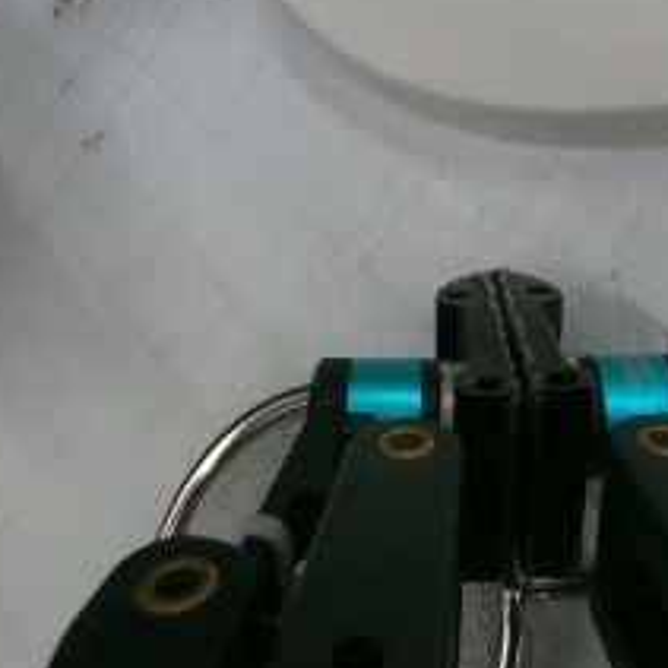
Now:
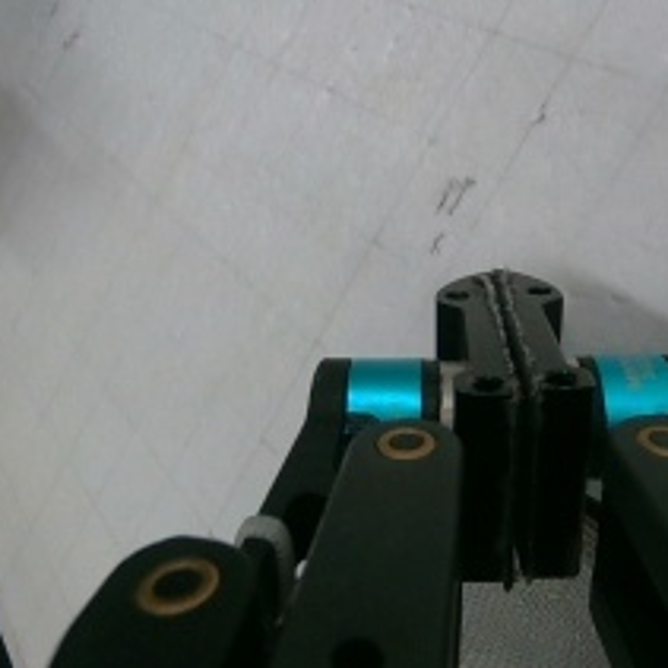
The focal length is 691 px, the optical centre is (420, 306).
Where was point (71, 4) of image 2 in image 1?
[96, 85]
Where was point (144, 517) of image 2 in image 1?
out of view
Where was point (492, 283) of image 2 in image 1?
on the gripper
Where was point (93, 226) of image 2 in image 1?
[125, 441]
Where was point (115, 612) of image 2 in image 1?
on the gripper
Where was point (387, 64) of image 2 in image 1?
hidden
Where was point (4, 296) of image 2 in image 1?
out of view
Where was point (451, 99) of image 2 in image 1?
out of view
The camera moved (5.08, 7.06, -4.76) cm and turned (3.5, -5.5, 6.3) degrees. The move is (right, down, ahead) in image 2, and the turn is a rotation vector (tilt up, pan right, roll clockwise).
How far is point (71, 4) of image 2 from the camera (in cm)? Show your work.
Same point in image 1: (96, 85)
Lens distortion: small
With the camera's turn undone = (96, 85) rotated by (-3.5, 5.5, -6.3) degrees = (159, 169)
Disparity in y = 169 − 4 = 165 px
Pixels from centre = 169 − 306 = -137 px
Depth = (focal length × move down − pixels from centre × move ahead) / disparity = (691 × 7.06 − (-137) × (-4.76)) / 165 = (4878.46 − 652.12) / 165 = 4226.34 / 165 = 25.6 cm
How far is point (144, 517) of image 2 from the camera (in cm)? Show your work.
Same point in image 1: out of view, so can't triangulate
Estimated depth ≈ 16.3 cm
